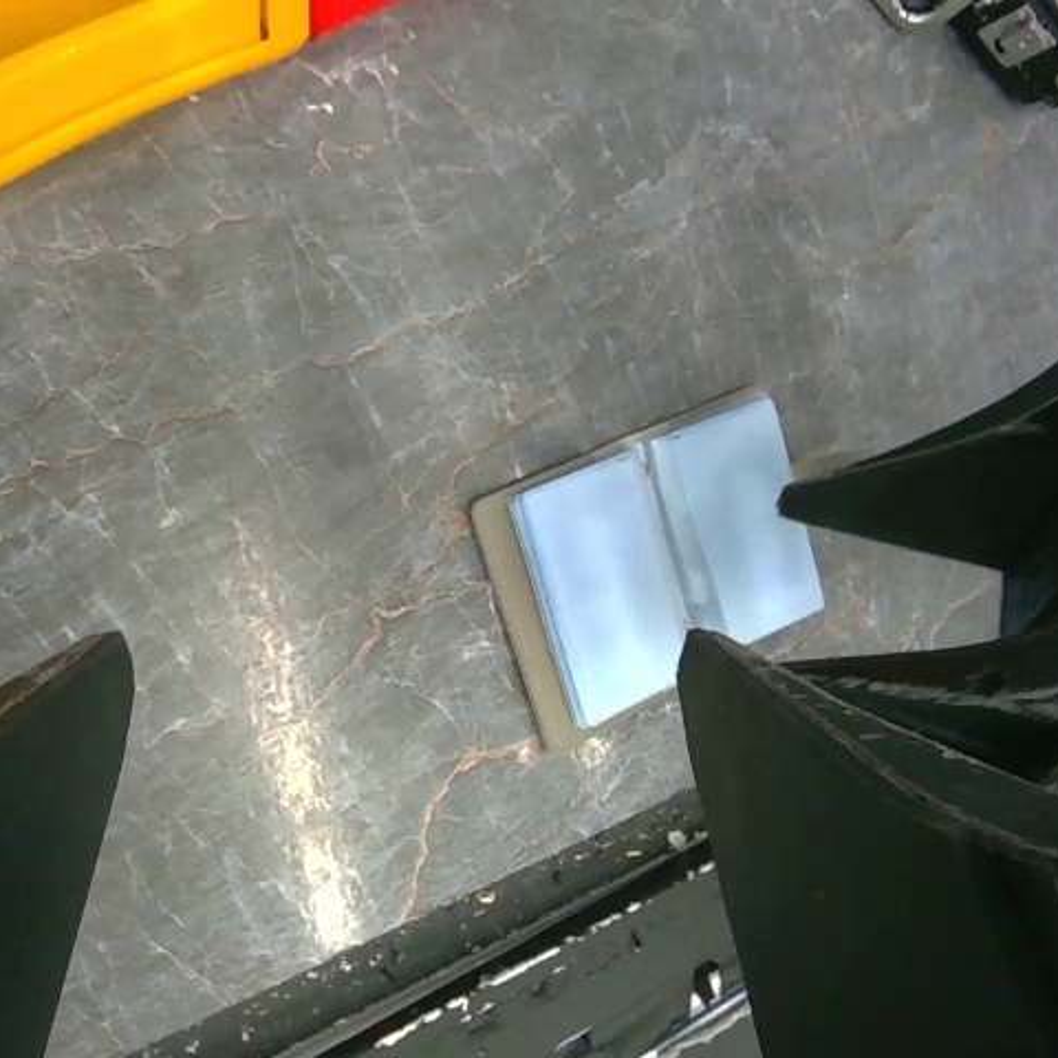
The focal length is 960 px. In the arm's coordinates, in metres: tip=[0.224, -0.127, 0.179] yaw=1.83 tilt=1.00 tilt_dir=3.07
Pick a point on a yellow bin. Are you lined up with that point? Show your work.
Yellow bin: at (20, 76)
Spot straight below the gripper: (168, 610)
Gap right in the image ≈ -0.050 m
Gap up in the image ≈ 0.136 m
Image right, in the arm's axes = (cos(yaw), sin(yaw)) = (cos(1.83), sin(1.83)) = (-0.256, 0.967)
Image up, in the arm's axes = (-sin(yaw), cos(yaw)) = (-0.967, -0.256)
Move = gap right · image right + gap up · image up = -0.050 · (-0.256, 0.967) + 0.136 · (-0.967, -0.256) = (-0.119, -0.083) m
Target = tip + move = (0.224, -0.127) + (-0.119, -0.083) = (0.105, -0.210) m
Distance to move = √((-0.119)² + (-0.083)²) = 0.145 m
Lined up (within 0.02 m)? 0.145 ≥ 0.02, so no
